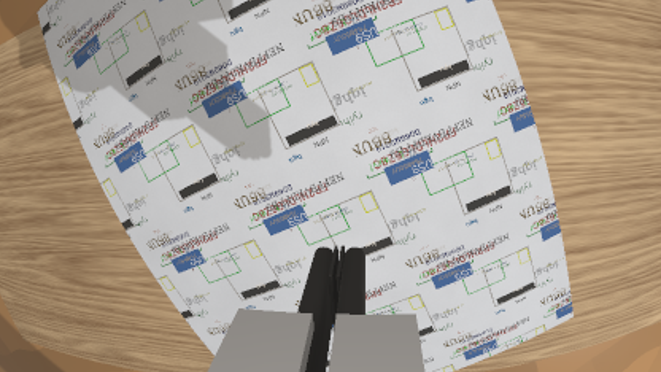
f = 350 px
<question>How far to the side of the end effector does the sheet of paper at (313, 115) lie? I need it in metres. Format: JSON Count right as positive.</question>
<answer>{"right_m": -0.015}</answer>
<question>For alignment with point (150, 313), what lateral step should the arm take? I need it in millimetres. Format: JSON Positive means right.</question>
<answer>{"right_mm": -124}</answer>
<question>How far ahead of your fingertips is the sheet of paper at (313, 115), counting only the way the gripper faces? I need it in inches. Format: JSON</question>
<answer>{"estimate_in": 2.1}</answer>
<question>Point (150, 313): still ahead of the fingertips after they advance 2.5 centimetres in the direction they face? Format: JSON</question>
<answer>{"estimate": true}</answer>
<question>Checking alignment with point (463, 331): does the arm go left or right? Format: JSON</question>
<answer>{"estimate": "right"}</answer>
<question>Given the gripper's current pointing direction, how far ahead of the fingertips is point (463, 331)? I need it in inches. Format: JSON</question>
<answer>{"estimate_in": 2.1}</answer>
